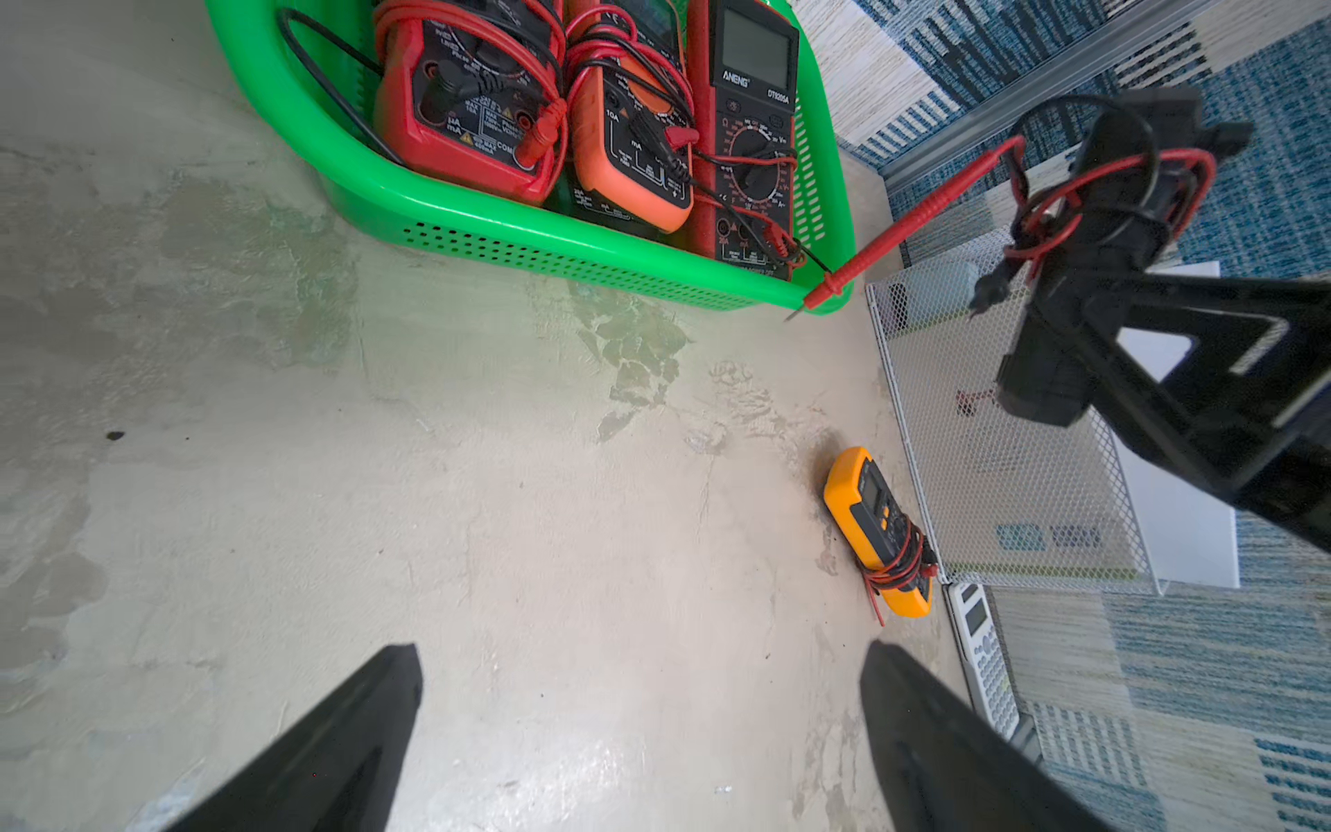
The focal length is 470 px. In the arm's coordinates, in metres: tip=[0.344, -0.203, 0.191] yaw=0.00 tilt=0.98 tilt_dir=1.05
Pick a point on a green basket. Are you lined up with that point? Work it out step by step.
Green basket: pixel (547, 244)
Where the gripper would land, going straight down: (432, 616)
Error right in the picture ≈ 0.003 m
Error up in the picture ≈ 0.141 m
Picture right, in the arm's axes = (cos(yaw), sin(yaw)) = (cos(0.00), sin(0.00)) = (1.000, 0.000)
Picture up, in the arm's axes = (-sin(yaw), cos(yaw)) = (0.000, 1.000)
Move = error right * picture right + error up * picture up = 0.003 * (1.000, 0.000) + 0.141 * (0.000, 1.000) = (0.003, 0.141) m
Goal = tip + move = (0.344, -0.203) + (0.003, 0.141) = (0.347, -0.062) m
Distance to move = sqrt(0.003^2 + 0.141^2) = 0.141 m
Lined up (within 0.02 m)? 0.141 >= 0.02, so no
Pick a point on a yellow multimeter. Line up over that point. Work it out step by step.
Yellow multimeter: pixel (877, 532)
Where the gripper would land, going straight down: (432, 616)
Error right in the picture ≈ 0.336 m
Error up in the picture ≈ 0.049 m
Picture right, in the arm's axes = (cos(yaw), sin(yaw)) = (cos(0.00), sin(0.00)) = (1.000, 0.000)
Picture up, in the arm's axes = (-sin(yaw), cos(yaw)) = (0.000, 1.000)
Move = error right * picture right + error up * picture up = 0.336 * (1.000, 0.000) + 0.049 * (0.000, 1.000) = (0.336, 0.049) m
Goal = tip + move = (0.344, -0.203) + (0.336, 0.049) = (0.680, -0.154) m
Distance to move = sqrt(0.336^2 + 0.049^2) = 0.340 m
Lined up already (within 0.02 m)? 0.340 >= 0.02, so no
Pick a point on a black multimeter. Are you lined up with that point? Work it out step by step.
Black multimeter: pixel (1102, 195)
Where the gripper would land, going straight down: (432, 616)
Error right in the picture ≈ 0.154 m
Error up in the picture ≈ 0.140 m
Picture right, in the arm's axes = (cos(yaw), sin(yaw)) = (cos(0.00), sin(0.00)) = (1.000, 0.000)
Picture up, in the arm's axes = (-sin(yaw), cos(yaw)) = (0.000, 1.000)
Move = error right * picture right + error up * picture up = 0.154 * (1.000, 0.000) + 0.140 * (0.000, 1.000) = (0.154, 0.140) m
Goal = tip + move = (0.344, -0.203) + (0.154, 0.140) = (0.498, -0.063) m
Distance to move = sqrt(0.154^2 + 0.140^2) = 0.208 m
Lined up (within 0.02 m)? 0.208 >= 0.02, so no
